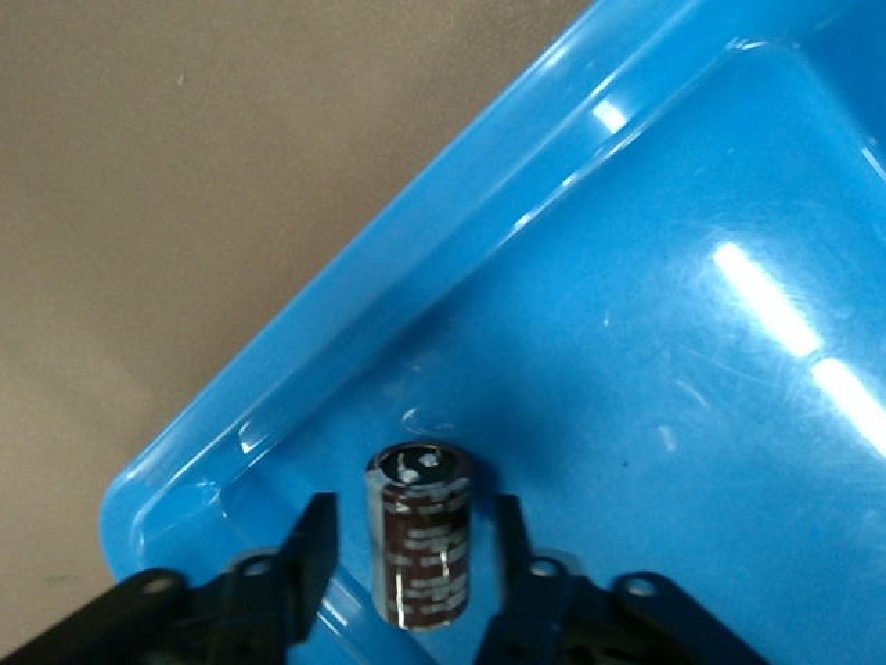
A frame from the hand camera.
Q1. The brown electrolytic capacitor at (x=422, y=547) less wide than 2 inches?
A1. Yes

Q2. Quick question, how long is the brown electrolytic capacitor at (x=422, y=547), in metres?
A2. Around 0.054 metres

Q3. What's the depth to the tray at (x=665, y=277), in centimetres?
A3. Around 13.5 centimetres

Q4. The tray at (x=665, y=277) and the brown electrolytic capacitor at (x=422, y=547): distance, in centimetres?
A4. Around 9.6 centimetres

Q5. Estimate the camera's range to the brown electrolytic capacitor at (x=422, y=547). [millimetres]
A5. Around 146 millimetres

